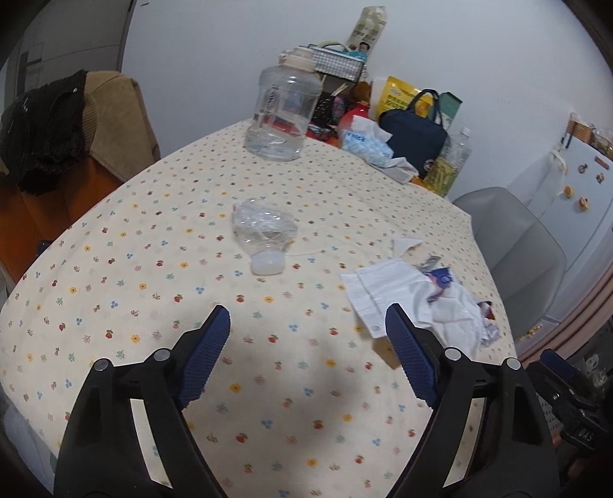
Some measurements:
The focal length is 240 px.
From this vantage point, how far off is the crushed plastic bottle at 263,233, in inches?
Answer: 10 in.
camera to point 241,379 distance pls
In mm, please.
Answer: 148 mm.
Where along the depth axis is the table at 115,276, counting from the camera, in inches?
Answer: 6 in.
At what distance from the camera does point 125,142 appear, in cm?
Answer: 34 cm.
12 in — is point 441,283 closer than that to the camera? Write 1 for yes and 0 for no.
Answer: 1
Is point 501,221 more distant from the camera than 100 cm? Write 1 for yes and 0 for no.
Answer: 0
